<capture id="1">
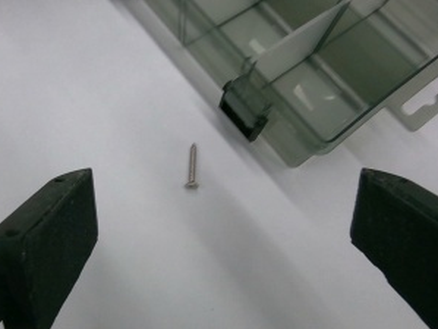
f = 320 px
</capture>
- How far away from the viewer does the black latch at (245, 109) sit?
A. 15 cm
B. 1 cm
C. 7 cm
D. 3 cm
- A. 15 cm
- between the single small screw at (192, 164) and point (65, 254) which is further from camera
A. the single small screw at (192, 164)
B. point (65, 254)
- A. the single small screw at (192, 164)
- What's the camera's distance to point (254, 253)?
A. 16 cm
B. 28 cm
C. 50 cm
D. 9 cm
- A. 16 cm
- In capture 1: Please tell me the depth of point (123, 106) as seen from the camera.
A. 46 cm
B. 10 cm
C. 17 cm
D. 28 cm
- C. 17 cm
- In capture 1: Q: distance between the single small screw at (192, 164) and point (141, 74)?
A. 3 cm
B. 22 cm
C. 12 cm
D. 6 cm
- D. 6 cm
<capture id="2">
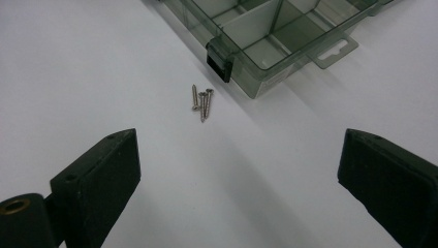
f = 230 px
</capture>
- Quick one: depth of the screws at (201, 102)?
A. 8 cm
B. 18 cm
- B. 18 cm
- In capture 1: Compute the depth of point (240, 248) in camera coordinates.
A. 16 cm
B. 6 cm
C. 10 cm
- A. 16 cm
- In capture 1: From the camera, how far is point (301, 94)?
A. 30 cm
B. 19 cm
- B. 19 cm
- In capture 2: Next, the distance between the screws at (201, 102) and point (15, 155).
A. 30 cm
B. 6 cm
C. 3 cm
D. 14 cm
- D. 14 cm
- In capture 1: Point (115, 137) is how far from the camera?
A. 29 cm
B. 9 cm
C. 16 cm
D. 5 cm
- C. 16 cm
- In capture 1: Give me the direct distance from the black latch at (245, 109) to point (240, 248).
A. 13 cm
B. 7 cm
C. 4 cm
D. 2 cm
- B. 7 cm
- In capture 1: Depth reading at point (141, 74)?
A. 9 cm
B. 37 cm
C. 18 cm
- C. 18 cm
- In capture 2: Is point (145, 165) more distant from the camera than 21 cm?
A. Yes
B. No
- B. No
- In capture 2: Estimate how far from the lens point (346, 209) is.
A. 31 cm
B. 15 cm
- B. 15 cm
